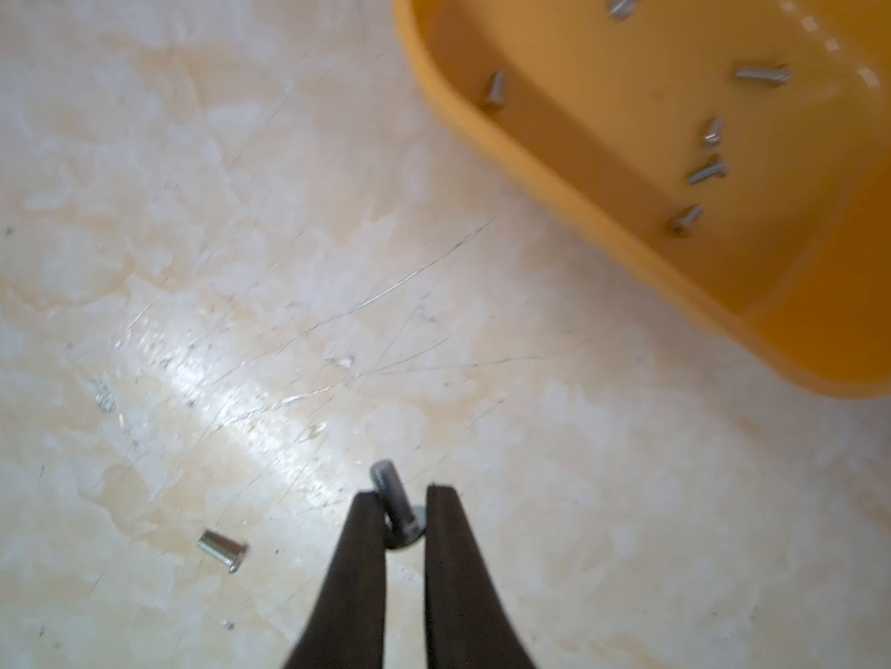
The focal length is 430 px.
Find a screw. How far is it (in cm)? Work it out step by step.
Position in the image: (219, 547)
Endpoints: (200, 539), (241, 560)
Apparent size = √((241 − 200)² + (560 − 539)²) = 46 px
Real size ≈ 2.3 cm
Distance = focal length × real size / apparent size = 430 × 2.3 / 46 = 21.5 cm
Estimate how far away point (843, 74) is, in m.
0.208
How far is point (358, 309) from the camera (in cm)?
21.3
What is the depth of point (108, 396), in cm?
21.1
